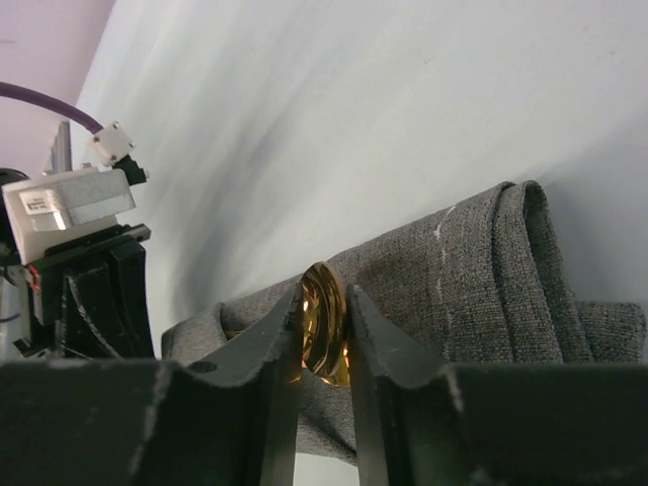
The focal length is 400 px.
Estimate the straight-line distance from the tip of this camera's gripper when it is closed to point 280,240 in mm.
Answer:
123

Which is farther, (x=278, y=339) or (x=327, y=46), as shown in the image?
(x=327, y=46)

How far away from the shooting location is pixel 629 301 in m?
0.126

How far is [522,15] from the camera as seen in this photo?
0.168 m

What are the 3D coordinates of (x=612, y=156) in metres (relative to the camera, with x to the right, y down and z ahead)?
(0.101, -0.032, 0.138)

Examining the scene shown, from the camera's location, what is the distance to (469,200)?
0.145 meters

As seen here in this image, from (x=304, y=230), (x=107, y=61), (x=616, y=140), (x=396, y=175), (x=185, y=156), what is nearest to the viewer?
(x=616, y=140)

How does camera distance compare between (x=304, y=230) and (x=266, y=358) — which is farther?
(x=304, y=230)

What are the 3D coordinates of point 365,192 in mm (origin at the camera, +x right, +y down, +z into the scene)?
(22, -30, 219)

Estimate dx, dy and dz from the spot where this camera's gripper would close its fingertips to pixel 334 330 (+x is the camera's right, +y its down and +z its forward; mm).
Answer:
(5, 11, -14)

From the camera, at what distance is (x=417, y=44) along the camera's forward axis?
206 mm

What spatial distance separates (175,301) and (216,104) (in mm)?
179

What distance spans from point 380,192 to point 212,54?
25.5 cm

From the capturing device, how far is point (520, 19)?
0.169m

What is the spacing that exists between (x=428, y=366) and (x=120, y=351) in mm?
256

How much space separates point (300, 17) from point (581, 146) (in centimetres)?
21.5

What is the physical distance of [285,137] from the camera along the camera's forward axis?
0.903 ft

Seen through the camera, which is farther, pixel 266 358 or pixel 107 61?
pixel 107 61

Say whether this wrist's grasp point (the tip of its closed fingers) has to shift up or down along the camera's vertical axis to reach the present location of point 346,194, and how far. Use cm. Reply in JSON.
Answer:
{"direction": "up", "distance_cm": 4.7}

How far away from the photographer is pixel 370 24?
231mm

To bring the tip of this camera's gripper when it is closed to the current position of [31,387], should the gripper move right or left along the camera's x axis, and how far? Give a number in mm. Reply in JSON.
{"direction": "left", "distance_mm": 24}

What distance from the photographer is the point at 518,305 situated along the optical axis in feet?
0.381

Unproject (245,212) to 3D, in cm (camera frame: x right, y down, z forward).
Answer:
(-6.0, -2.7, 30.0)

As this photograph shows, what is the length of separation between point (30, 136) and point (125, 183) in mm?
787

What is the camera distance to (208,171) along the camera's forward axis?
345mm

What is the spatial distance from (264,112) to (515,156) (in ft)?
0.632

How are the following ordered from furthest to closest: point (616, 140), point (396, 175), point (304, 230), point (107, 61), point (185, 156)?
1. point (107, 61)
2. point (185, 156)
3. point (304, 230)
4. point (396, 175)
5. point (616, 140)
